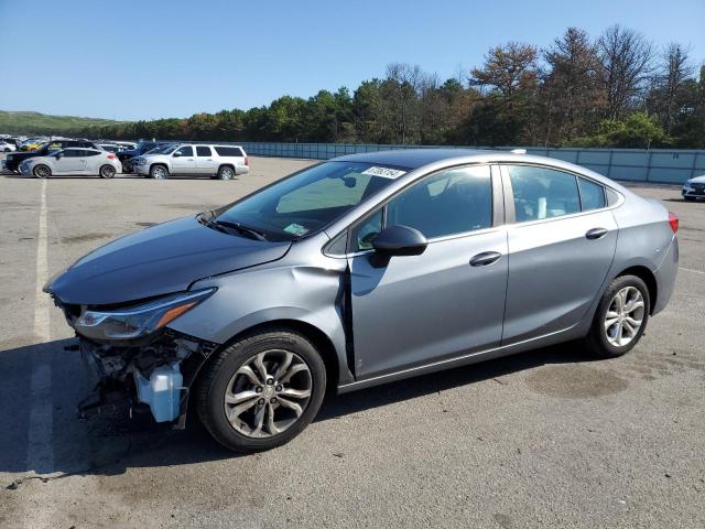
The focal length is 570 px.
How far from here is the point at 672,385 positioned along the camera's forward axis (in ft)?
13.6

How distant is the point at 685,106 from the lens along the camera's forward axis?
4850 cm

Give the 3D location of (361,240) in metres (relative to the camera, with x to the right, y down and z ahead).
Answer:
(0.06, -0.14, 3.37)

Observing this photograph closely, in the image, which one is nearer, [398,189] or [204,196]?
[398,189]

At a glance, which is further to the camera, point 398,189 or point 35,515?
point 398,189

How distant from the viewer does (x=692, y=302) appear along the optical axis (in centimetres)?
632

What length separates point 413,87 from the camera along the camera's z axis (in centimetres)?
7794

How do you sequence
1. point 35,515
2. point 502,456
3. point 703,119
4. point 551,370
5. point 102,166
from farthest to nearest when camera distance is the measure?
point 703,119, point 102,166, point 551,370, point 502,456, point 35,515

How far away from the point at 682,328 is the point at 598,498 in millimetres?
3266

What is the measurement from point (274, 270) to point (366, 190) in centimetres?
90

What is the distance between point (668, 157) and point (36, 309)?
3514cm

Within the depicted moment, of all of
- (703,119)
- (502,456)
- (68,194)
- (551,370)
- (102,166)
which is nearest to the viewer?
(502,456)

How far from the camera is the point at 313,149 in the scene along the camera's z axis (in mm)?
73438

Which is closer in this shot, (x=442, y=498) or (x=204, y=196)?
(x=442, y=498)

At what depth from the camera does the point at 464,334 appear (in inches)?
145

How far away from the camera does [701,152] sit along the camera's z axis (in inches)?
1240

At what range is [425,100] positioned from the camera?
7588cm

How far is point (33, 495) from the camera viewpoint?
9.00 ft

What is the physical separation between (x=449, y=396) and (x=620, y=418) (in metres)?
1.08

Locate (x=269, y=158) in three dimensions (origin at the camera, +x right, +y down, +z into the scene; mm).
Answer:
(-11221, -14341, 77000)

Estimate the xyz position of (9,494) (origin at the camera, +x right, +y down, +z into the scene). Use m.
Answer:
(-1.65, 1.10, 2.74)

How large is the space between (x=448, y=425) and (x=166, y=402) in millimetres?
1678

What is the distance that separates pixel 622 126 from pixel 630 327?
160 ft
